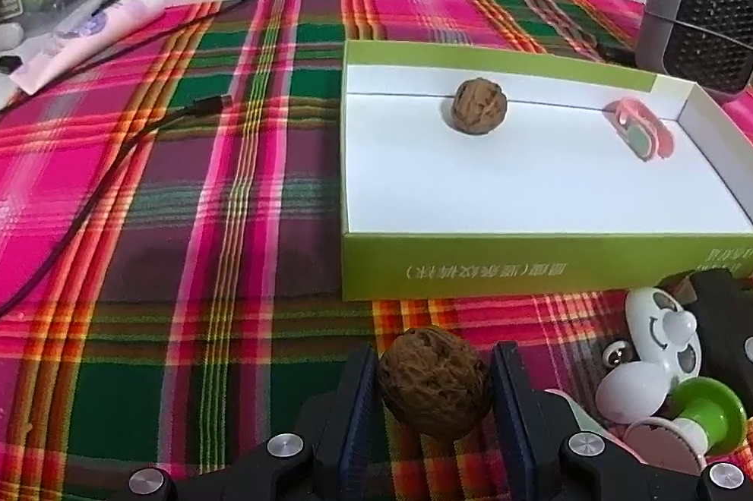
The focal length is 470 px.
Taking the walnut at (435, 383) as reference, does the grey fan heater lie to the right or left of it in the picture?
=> right
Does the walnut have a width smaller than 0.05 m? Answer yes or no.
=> Yes.
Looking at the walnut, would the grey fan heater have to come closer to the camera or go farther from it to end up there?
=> closer
